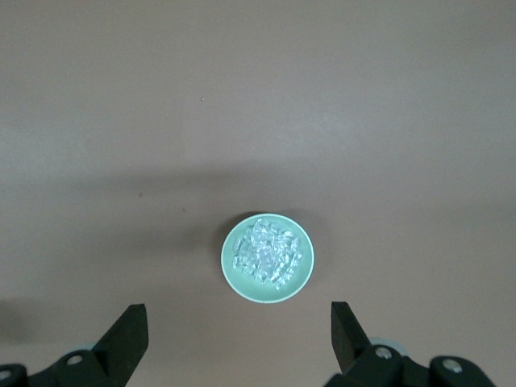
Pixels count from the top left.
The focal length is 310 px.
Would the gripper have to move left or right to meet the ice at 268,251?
right

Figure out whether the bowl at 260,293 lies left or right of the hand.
right

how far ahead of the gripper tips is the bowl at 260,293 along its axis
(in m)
0.301 meters

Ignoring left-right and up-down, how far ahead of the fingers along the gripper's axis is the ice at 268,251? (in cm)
31.0 centimeters

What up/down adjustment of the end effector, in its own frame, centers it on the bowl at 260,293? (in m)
0.128 meters down

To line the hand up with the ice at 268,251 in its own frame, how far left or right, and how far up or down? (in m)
0.026 meters right, then 0.064 meters down

